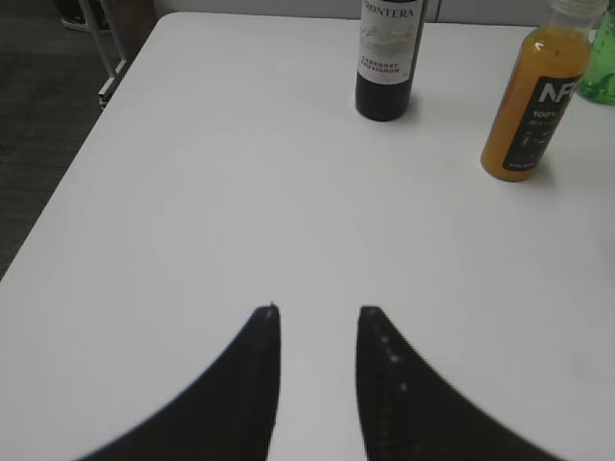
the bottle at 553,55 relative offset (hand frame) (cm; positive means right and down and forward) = [18.1, -6.1, 28.0]
